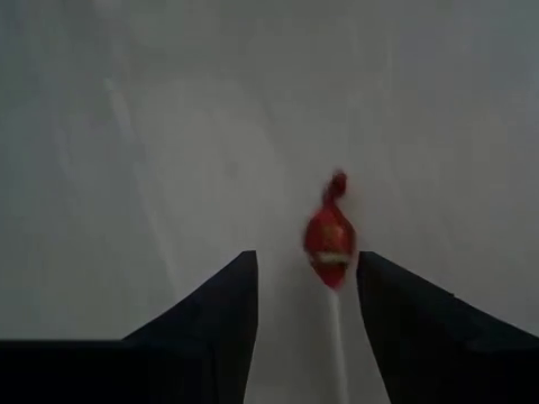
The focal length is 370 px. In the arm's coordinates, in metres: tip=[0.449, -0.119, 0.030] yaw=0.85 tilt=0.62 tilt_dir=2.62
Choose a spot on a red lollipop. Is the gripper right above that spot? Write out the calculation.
Red lollipop: pixel (329, 240)
Going straight down, the gripper lands at: (317, 271)
Error right in the image ≈ 0.005 m
Error up in the image ≈ 0.011 m
Image right, in the arm's axes = (cos(yaw), sin(yaw)) = (cos(0.85), sin(0.85)) = (0.660, 0.751)
Image up, in the arm's axes = (-sin(yaw), cos(yaw)) = (-0.751, 0.660)
Move = error right × image right + error up × image up = 0.005 × (0.660, 0.751) + 0.011 × (-0.751, 0.660) = (-0.005, 0.011) m
Target = tip + move = (0.449, -0.119) + (-0.005, 0.011) = (0.444, -0.108) m
Distance to move = √((-0.005)² + 0.011²) = 0.012 m
Lined up (within 0.02 m)? 0.012 < 0.02, so yes
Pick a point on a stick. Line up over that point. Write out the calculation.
Stick: pixel (338, 332)
Going straight down, the gripper lands at: (317, 271)
Error right in the image ≈ 0.008 m
Error up in the image ≈ -0.022 m
Image right, in the arm's axes = (cos(yaw), sin(yaw)) = (cos(0.85), sin(0.85)) = (0.660, 0.751)
Image up, in the arm's axes = (-sin(yaw), cos(yaw)) = (-0.751, 0.660)
Move = error right × image right + error up × image up = 0.008 × (0.660, 0.751) + (-0.022) × (-0.751, 0.660) = (0.022, -0.009) m
Target = tip + move = (0.449, -0.119) + (0.022, -0.009) = (0.471, -0.128) m
Distance to move = √(0.022² + (-0.009)²) = 0.024 m
Lined up already (within 0.02 m)? 0.024 ≥ 0.02, so no
